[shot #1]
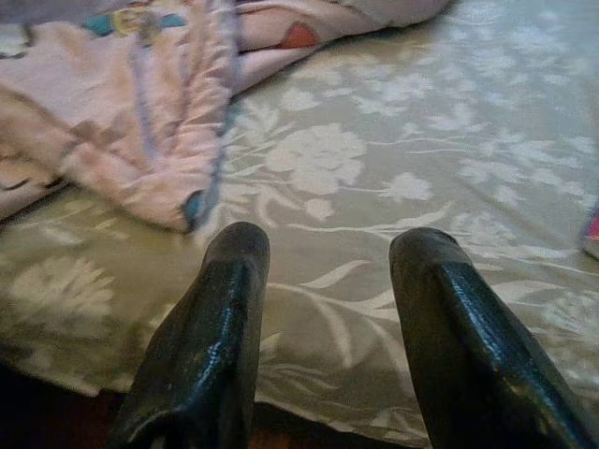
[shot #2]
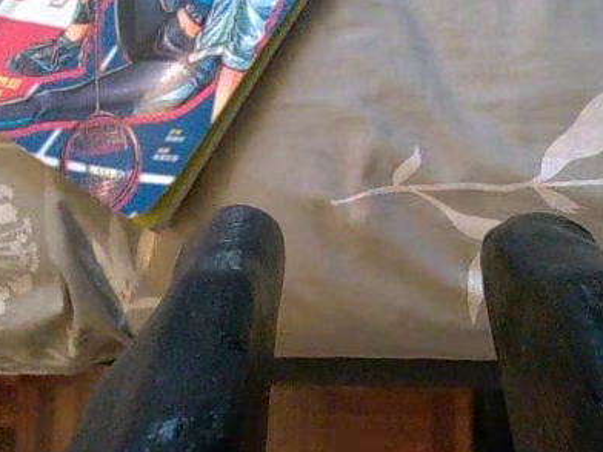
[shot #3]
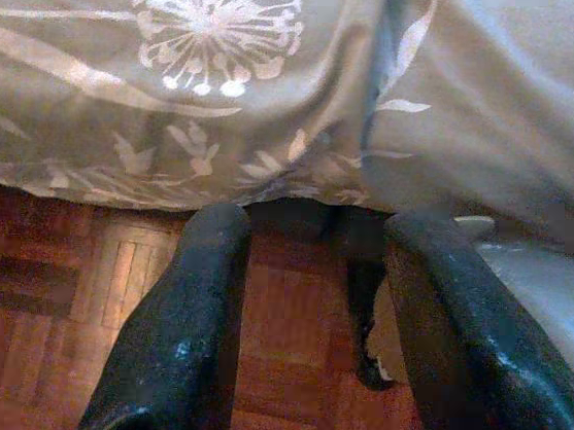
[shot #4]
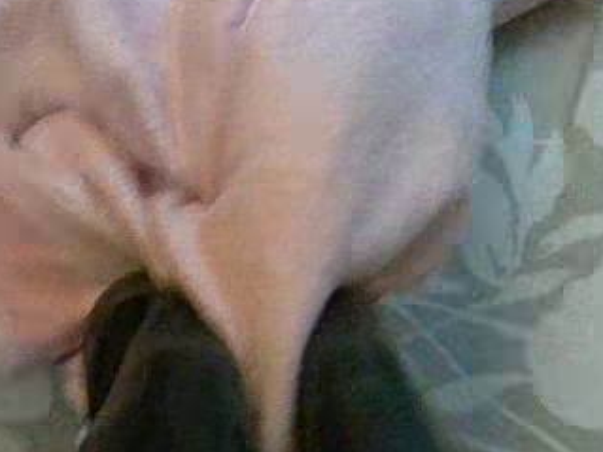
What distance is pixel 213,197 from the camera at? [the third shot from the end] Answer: 25.5 cm
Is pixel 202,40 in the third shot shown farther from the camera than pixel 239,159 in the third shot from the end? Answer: no
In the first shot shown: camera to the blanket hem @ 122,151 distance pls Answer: 30.6 cm
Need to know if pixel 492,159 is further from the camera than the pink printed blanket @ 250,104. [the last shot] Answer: yes
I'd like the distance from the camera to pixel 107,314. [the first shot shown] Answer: 28.1 cm
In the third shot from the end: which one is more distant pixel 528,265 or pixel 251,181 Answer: pixel 251,181
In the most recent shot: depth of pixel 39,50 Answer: 10.9 cm
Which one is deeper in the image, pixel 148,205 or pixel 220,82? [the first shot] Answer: pixel 220,82
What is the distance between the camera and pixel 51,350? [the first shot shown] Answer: 33.3 cm
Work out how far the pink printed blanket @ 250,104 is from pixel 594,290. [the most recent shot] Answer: 15.1 cm
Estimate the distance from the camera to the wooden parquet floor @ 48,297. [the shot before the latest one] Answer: 66.9 cm
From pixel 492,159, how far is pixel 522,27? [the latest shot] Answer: 5.9 cm
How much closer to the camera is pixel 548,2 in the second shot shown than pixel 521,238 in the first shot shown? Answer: 5.8 cm
